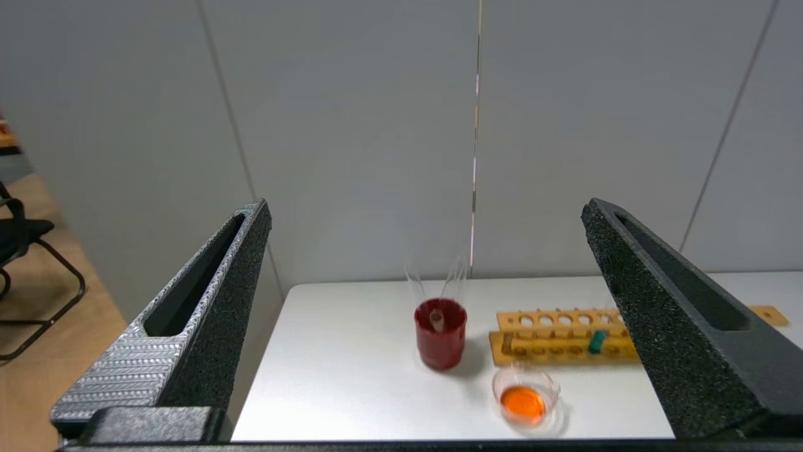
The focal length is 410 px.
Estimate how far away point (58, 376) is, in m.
1.684
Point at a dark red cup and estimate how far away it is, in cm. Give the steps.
Pixel: (441, 346)
Opposite edges: (440, 298), (440, 370)
Apparent size = 370 - 298 = 72 px
Physical size ≈ 11.2 cm
Distance from the camera = focal length × physical size / apparent size = 410 × 11.2 / 72 = 63.8 cm
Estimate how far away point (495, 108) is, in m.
0.654
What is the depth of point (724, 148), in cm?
66.5
